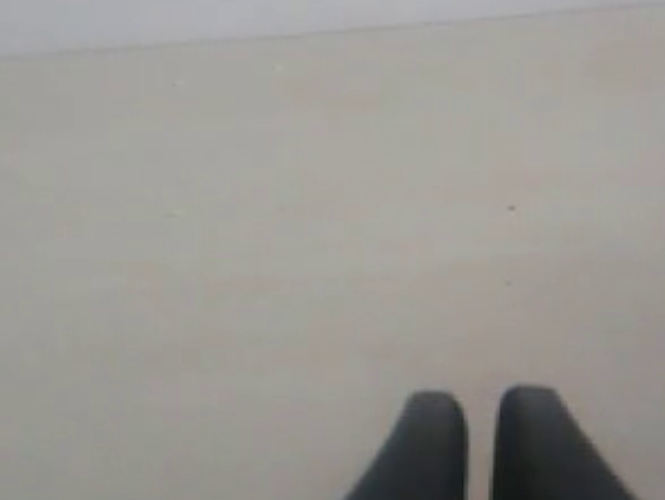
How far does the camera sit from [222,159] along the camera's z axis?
59.8cm

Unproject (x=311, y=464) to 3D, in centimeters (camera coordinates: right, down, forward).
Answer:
(-0.7, 7.5, 39.5)

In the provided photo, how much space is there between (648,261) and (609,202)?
5.1 centimetres

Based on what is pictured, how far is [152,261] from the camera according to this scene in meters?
0.523

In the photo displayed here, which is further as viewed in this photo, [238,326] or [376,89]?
[376,89]

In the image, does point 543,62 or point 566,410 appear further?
point 543,62

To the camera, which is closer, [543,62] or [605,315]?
[605,315]

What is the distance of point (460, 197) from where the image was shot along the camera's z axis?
1.733 feet

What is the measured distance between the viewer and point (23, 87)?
71.5 cm

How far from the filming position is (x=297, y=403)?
422 mm

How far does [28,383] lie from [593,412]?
22.2 cm

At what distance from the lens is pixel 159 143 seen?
62.5 cm

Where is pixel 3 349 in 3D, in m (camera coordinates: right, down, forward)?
(-0.133, 0.041, 0.483)

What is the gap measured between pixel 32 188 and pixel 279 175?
128mm

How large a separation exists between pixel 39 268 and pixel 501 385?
23.3 cm

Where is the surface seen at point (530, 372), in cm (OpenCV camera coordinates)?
(7.4, 4.6, 41.4)

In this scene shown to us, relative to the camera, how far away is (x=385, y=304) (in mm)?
465

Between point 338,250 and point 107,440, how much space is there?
135 millimetres

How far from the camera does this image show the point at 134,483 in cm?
40.3

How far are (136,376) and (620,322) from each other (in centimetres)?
19.1

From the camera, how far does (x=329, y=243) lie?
0.512 m
